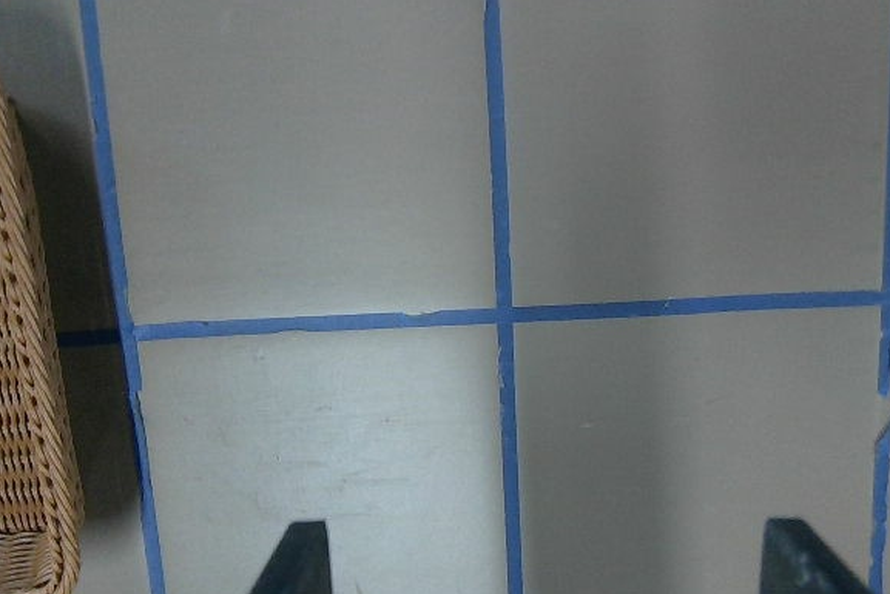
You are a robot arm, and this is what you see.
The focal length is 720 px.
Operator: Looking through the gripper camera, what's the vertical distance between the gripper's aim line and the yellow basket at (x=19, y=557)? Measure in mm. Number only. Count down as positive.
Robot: 134
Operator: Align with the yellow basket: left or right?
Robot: left
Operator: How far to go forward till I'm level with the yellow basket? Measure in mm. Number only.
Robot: 248
